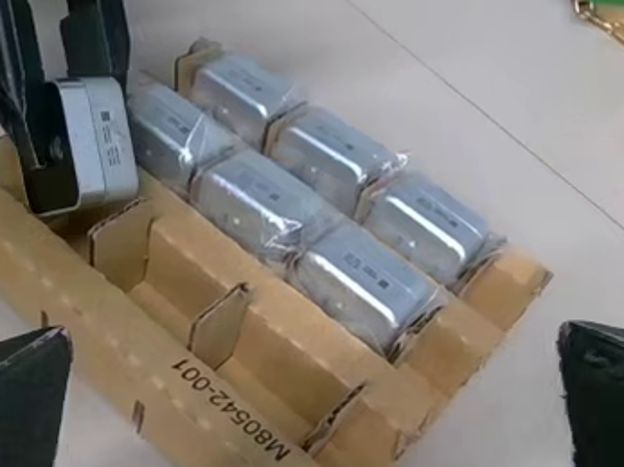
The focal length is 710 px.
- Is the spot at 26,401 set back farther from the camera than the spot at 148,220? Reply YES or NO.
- NO.
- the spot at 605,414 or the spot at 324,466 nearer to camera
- The spot at 605,414, I think.
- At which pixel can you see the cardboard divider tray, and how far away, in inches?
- 220,390, 8.1 inches
